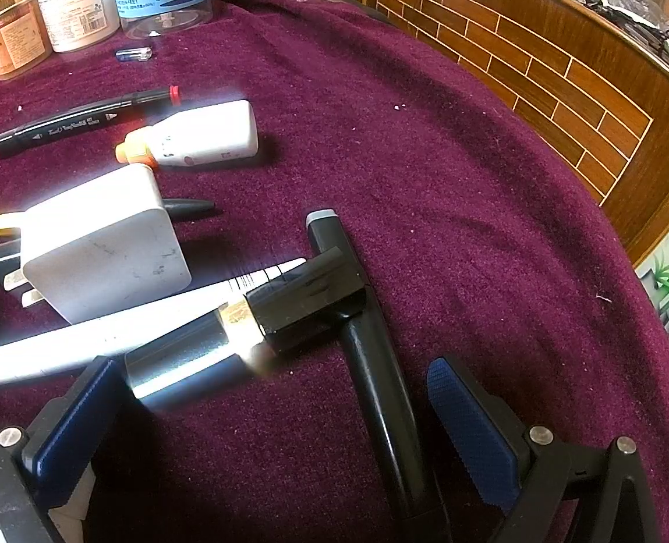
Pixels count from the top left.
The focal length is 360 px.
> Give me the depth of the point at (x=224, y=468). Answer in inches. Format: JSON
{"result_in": 3.7}
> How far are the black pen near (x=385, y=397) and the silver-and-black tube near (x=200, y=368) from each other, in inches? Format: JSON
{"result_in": 2.1}
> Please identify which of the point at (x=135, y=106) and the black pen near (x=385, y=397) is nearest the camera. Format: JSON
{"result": "black pen near (x=385, y=397)"}
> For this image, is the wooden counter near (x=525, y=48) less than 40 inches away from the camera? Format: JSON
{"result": true}
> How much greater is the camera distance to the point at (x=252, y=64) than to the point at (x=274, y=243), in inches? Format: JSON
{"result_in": 3.4}
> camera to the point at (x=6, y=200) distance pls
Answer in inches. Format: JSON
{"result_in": 5.3}
